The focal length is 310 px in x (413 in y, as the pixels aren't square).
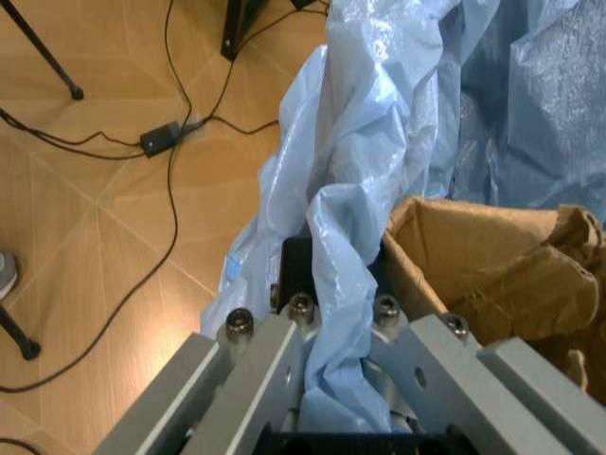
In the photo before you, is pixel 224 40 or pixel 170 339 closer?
pixel 170 339

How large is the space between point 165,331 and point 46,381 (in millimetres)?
258

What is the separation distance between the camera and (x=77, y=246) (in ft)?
2.65

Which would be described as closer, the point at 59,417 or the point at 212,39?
the point at 59,417

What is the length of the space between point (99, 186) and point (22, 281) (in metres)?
0.25

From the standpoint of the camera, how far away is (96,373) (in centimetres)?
73.8

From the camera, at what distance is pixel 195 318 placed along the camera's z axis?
853 mm

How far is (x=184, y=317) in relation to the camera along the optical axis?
0.85 m

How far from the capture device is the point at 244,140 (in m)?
1.11

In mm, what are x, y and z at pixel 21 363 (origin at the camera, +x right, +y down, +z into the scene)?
(-645, 228, 697)

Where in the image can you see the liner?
[349,238]

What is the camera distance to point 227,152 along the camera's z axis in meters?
1.07

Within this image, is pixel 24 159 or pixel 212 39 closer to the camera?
pixel 24 159

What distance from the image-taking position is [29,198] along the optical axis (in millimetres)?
806

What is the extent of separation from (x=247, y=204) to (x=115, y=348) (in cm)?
48.6

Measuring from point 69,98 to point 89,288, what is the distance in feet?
1.54

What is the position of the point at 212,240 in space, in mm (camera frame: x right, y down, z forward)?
(-277, 23, 947)

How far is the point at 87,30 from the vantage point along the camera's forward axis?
40.38 inches
